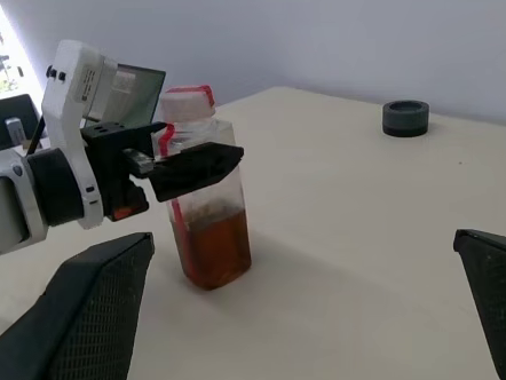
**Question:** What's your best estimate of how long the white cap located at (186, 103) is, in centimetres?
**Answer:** 3.5 cm

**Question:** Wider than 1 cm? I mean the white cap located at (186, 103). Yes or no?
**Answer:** yes

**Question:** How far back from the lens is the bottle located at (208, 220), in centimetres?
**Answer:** 34.2 cm

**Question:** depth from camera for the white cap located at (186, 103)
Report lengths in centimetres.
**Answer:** 30.1 cm

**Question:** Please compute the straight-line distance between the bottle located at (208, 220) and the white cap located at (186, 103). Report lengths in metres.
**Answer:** 0.090 m

